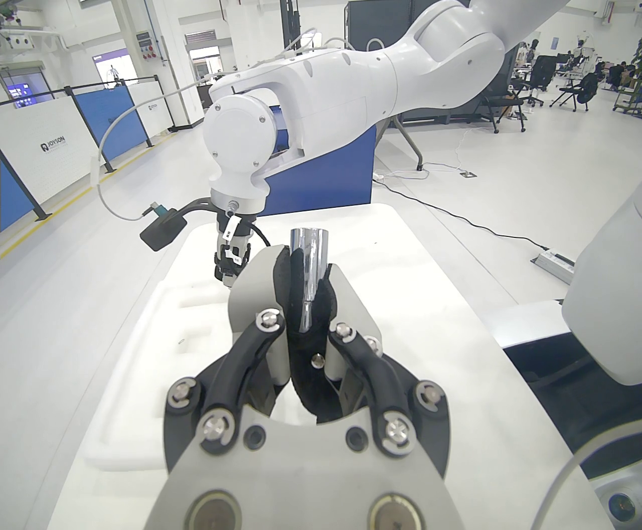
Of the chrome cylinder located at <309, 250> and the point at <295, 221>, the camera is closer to the chrome cylinder located at <309, 250>.
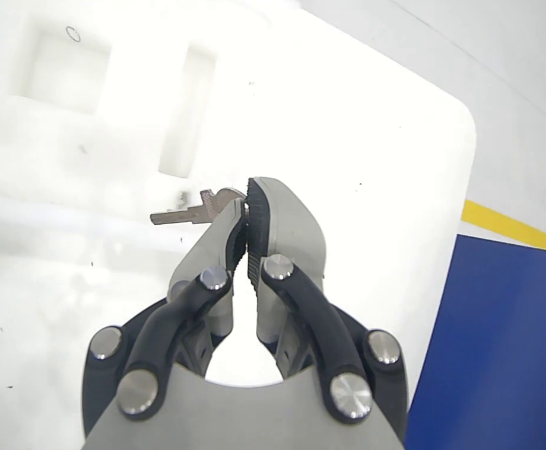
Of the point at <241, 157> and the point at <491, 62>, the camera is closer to the point at <241, 157>.
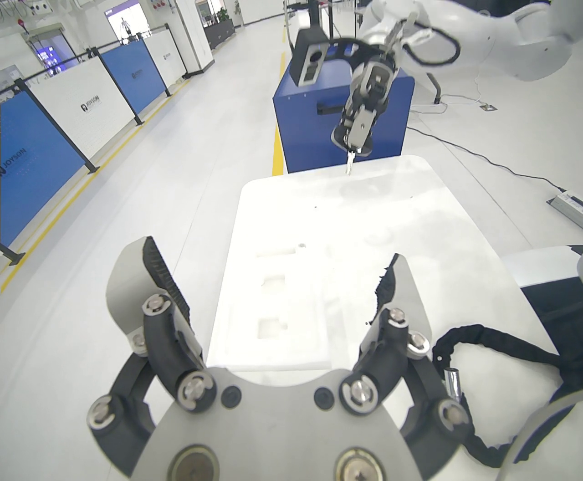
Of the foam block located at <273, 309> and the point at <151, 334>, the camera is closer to the point at <151, 334>.
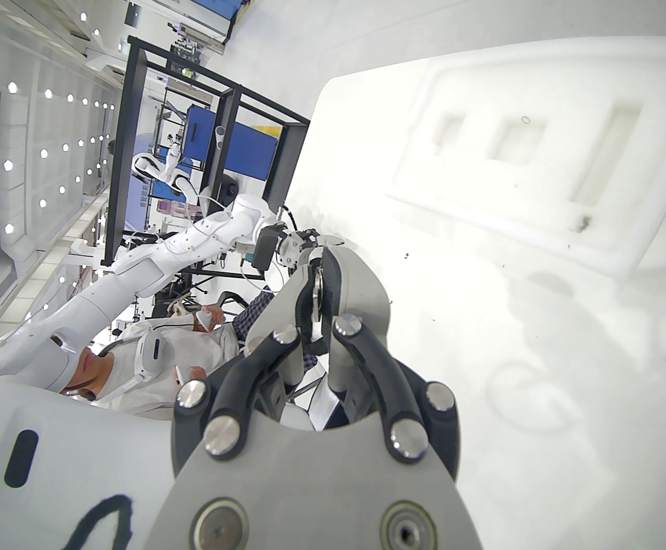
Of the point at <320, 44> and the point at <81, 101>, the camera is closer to the point at <320, 44>.
